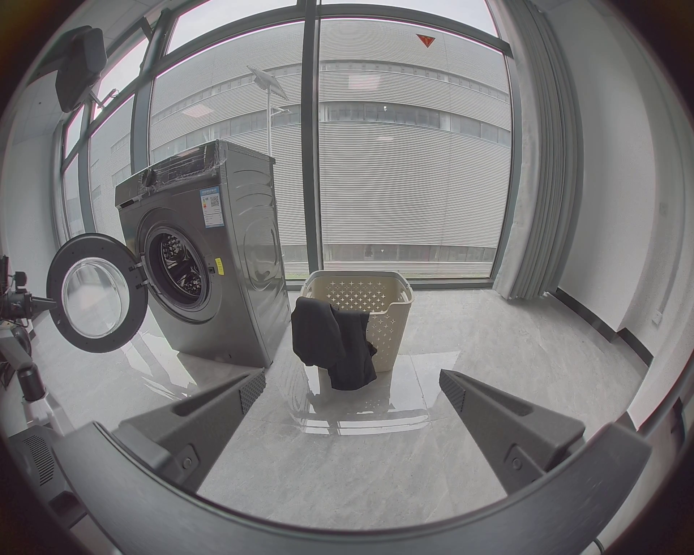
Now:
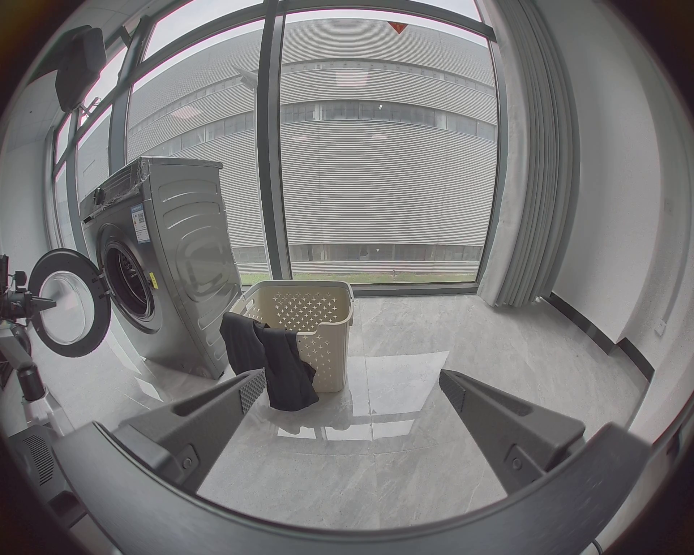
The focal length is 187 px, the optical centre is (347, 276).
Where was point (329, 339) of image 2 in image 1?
[395, 318]
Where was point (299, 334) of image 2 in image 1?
[371, 314]
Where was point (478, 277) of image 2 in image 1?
[492, 273]
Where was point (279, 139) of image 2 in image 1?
[318, 140]
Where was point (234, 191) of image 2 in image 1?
hidden
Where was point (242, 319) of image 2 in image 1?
[319, 302]
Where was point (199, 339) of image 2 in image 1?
[257, 327]
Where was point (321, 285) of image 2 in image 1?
[373, 275]
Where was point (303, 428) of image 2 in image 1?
[363, 406]
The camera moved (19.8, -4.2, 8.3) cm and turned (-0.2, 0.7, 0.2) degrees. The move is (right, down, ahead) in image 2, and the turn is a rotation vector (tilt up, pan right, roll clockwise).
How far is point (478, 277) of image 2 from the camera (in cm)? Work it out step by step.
Match in image 1: (492, 273)
Lens distortion: too large to triangulate
Depth ~ 132.0 cm
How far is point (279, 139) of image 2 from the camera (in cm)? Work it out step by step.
Match in image 1: (318, 140)
Lens distortion: too large to triangulate
Depth ~ 90.2 cm
